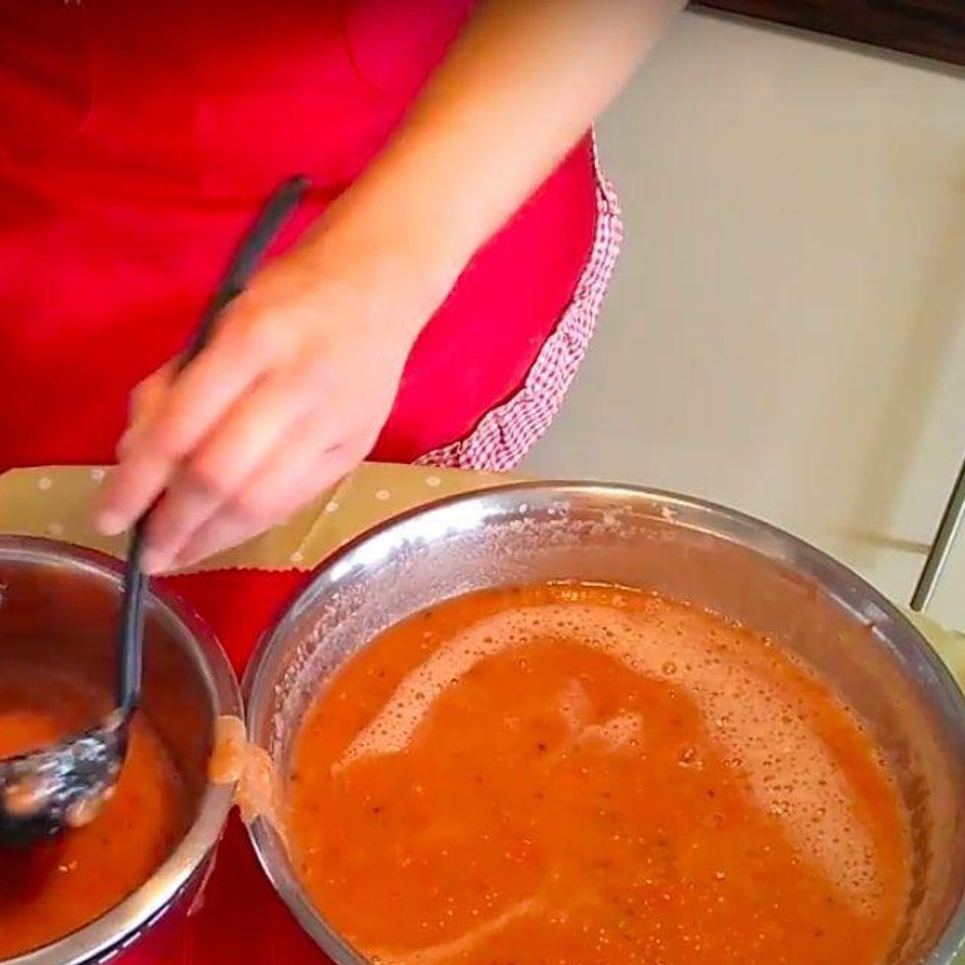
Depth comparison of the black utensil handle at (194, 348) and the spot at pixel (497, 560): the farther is the spot at pixel (497, 560).
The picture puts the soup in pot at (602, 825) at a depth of 89.5 centimetres.
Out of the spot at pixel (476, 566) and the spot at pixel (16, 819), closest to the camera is the spot at pixel (16, 819).
